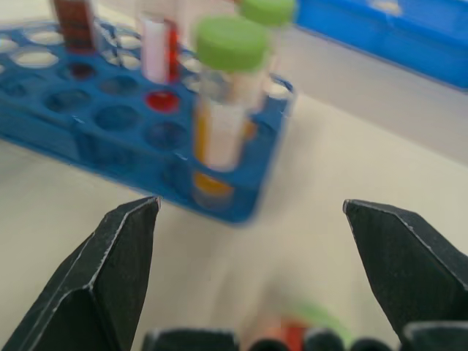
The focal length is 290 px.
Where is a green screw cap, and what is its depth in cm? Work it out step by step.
Pixel: (231, 44)
Edges: (196, 44), (268, 44)
Apparent size = 268 - 196 = 72 px
Actual size ≈ 3.2 cm
Distance = focal length * actual size / apparent size = 290 * 3.2 / 72 = 12.9 cm
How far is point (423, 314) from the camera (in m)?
0.065
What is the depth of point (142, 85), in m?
0.215
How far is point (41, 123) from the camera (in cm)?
18.8
